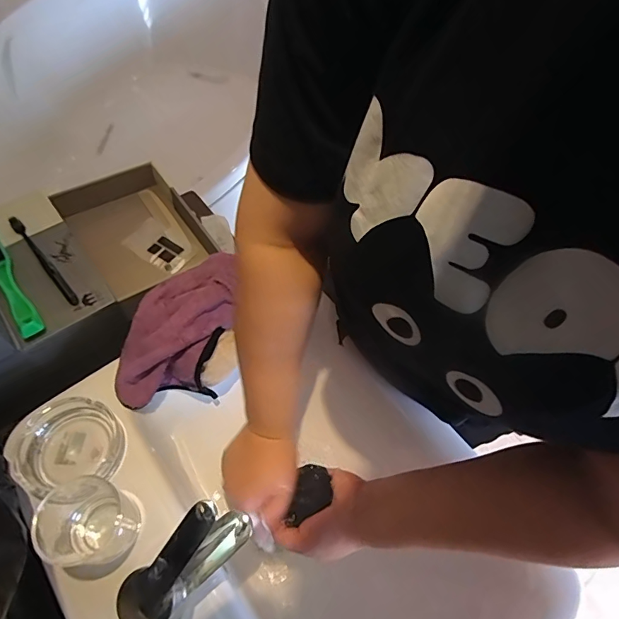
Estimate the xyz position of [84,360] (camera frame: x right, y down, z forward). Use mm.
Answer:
(-384, 87, 727)

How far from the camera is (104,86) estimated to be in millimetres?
1794

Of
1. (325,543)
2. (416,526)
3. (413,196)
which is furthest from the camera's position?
(325,543)

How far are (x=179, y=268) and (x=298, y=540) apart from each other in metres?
0.43

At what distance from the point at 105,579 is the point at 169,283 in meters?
0.33

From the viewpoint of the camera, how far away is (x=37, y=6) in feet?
5.02

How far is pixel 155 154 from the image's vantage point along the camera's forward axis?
6.703 feet

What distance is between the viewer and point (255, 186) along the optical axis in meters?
0.33

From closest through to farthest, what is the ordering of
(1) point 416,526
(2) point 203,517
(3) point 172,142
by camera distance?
(2) point 203,517
(1) point 416,526
(3) point 172,142

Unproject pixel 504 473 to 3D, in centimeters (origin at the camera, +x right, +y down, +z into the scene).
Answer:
(16.9, 14.2, 36.9)

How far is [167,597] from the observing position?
12.92 inches

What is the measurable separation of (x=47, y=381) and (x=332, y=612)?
21.42 inches

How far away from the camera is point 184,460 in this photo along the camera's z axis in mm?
567

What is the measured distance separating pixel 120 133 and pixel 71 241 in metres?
1.52

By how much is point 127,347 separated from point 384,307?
381mm

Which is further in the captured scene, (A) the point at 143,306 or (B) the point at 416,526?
(A) the point at 143,306

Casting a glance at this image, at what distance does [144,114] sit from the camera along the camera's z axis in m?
1.97

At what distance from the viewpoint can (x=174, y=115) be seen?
207.7 centimetres

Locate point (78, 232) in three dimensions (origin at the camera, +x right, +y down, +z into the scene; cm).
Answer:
(-36.7, -12.2, 67.6)

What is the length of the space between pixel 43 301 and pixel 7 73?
143.1 centimetres

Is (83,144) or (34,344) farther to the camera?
(83,144)

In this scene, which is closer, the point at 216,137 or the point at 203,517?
the point at 203,517

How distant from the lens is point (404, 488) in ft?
1.37
